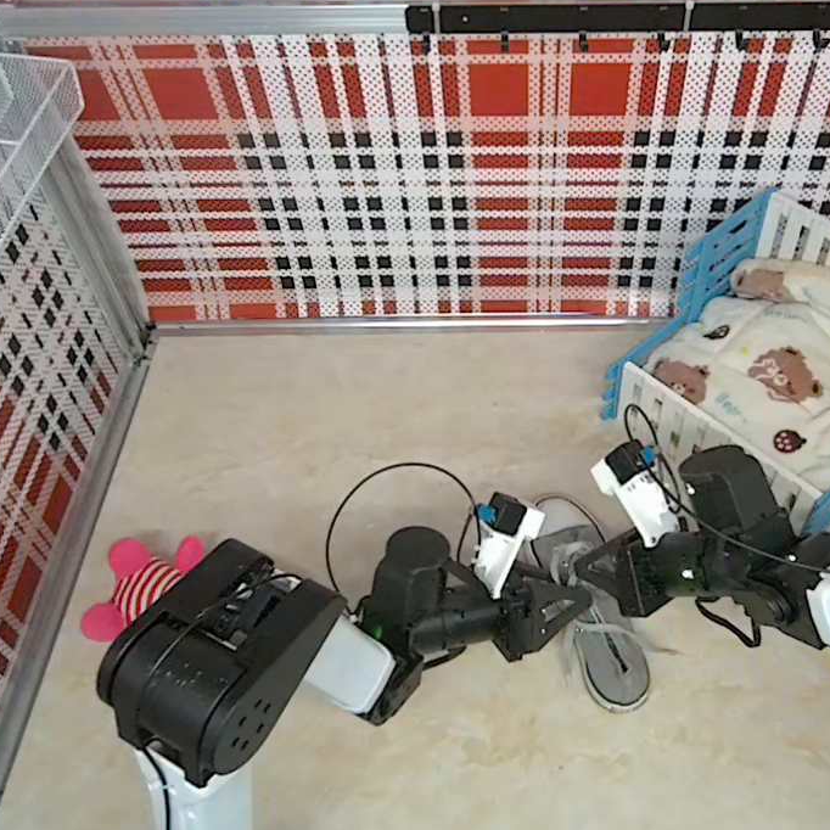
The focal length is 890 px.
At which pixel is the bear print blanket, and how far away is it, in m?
(811, 366), 1.041 m
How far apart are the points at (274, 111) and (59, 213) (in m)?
0.294
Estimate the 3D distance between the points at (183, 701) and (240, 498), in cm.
59.0
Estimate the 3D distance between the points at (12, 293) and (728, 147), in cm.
84.6
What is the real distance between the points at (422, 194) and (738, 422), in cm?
49.0
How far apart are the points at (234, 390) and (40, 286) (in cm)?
25.2
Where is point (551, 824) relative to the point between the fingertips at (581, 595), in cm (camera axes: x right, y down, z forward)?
-3.2, 19.9, -6.8
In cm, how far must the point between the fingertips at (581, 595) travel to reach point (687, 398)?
27.6
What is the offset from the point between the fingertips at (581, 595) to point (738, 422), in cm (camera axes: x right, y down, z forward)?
18.5, -17.3, 11.3
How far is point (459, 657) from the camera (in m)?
0.856
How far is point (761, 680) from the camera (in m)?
0.917
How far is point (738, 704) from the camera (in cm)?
89.9
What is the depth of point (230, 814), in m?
0.589
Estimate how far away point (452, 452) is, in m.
1.100
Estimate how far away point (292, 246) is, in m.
1.214
